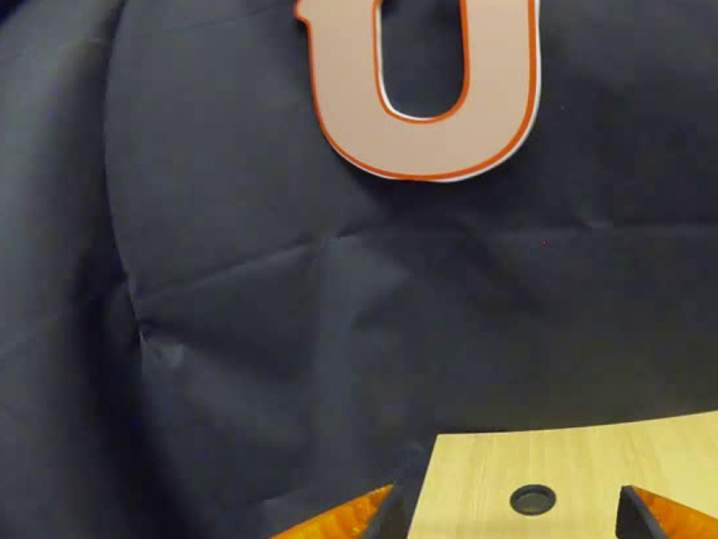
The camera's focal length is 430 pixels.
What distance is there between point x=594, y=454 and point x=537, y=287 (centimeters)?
24 centimeters.
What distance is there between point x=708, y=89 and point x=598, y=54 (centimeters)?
11 centimeters.
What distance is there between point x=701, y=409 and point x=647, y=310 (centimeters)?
20 centimeters.
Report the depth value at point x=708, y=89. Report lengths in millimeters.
239 millimeters.
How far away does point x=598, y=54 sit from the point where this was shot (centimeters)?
26 centimeters.
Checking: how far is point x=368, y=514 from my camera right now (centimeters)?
12 centimeters.
